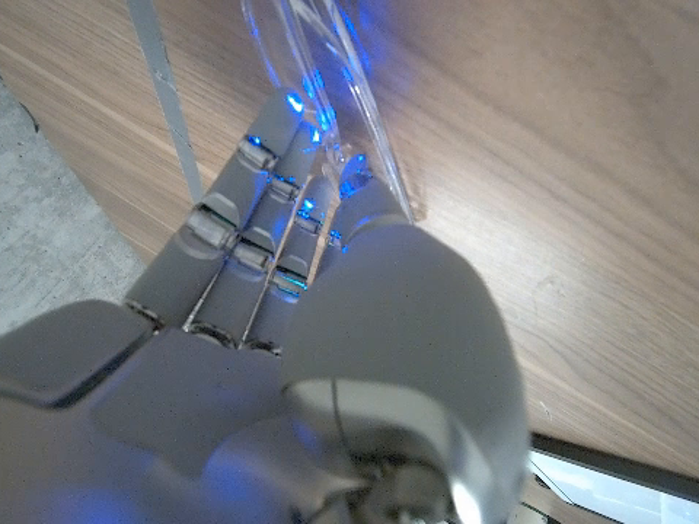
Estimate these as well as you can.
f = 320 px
The spot at 676,307 lies at roughly 159 millimetres from the camera.
Of the spot at 648,221 and the spot at 21,95, the more remote from the camera is the spot at 21,95.
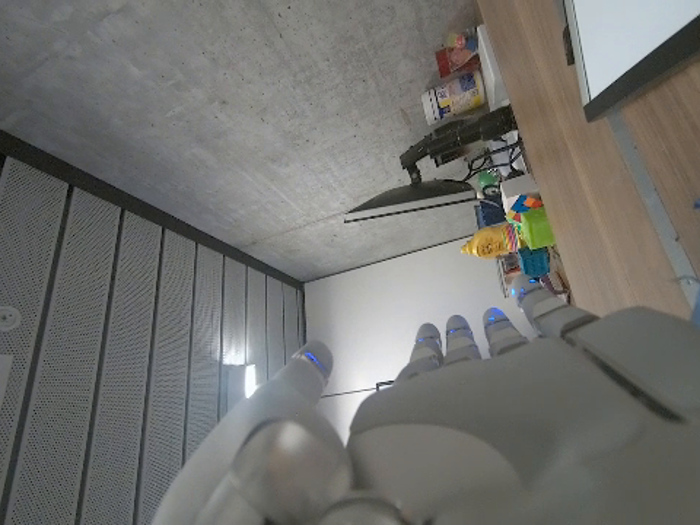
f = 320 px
The spot at 96,318 lies at roughly 1326 millimetres from the camera.
Of the spot at 360,218 and the spot at 382,346, the more remote from the camera is the spot at 382,346.
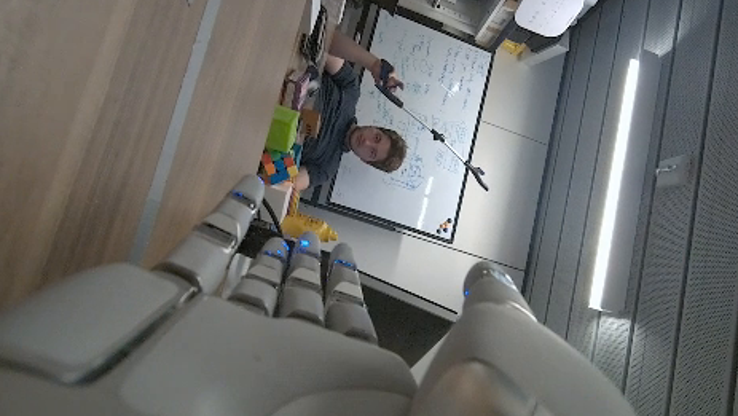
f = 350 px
The spot at 131,141 lies at roughly 195 millimetres from the camera.
